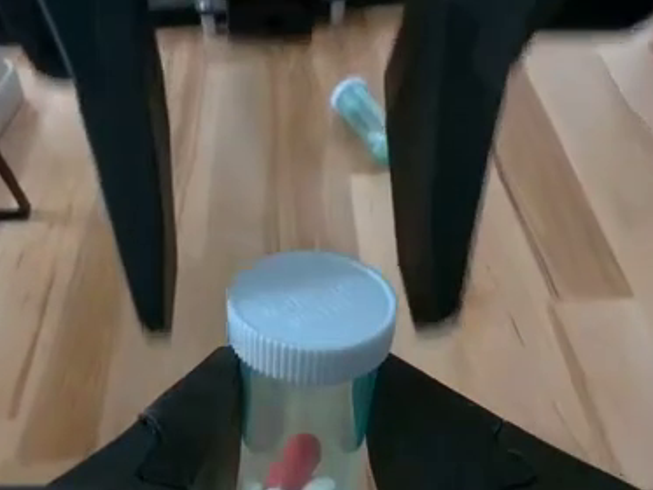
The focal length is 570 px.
Can you tell how far the seemingly green-tinted bottle seen at (303, 403) is from the camera? I need it in cm. The camera is 8.7 centimeters from the seemingly green-tinted bottle seen at (303, 403).
Looking from the camera, how much further away is the surface at (328, 161) than the surface at (67, 466)? I need it in cm. My estimate is 12.9 centimeters.
Measure the seemingly green-tinted bottle seen at (303, 403) to the surface at (580, 293), straight line. I need it in cm. I get 24.8 centimeters.
